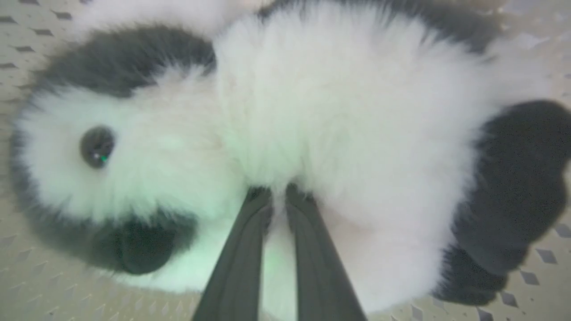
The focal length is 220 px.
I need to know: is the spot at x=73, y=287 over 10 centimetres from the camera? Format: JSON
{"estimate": true}
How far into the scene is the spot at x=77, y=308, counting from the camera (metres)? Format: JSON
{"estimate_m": 0.134}
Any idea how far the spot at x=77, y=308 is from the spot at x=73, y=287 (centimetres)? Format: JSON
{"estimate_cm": 1.5}
